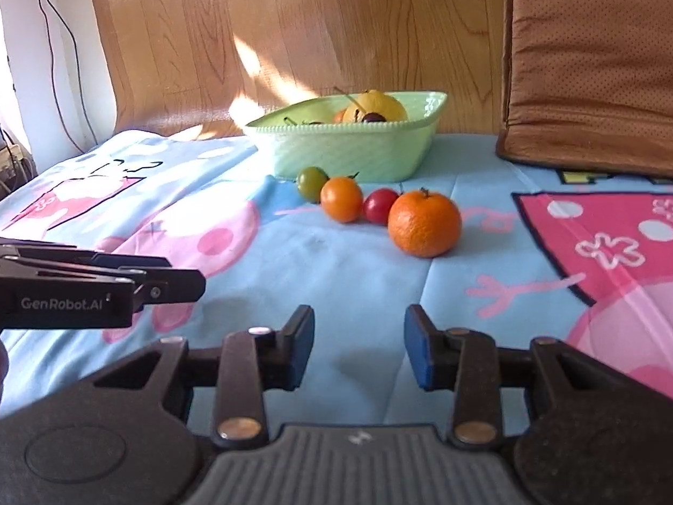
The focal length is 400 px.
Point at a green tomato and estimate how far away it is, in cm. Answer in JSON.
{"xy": [311, 179], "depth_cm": 30.5}
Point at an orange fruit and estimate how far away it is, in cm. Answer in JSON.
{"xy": [424, 222], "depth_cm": 21.6}
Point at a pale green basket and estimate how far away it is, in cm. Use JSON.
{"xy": [386, 152], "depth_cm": 31.6}
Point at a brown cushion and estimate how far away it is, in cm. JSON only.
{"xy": [636, 65], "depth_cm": 36.2}
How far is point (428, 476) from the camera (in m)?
0.047
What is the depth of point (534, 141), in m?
0.371
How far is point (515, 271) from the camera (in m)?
0.204
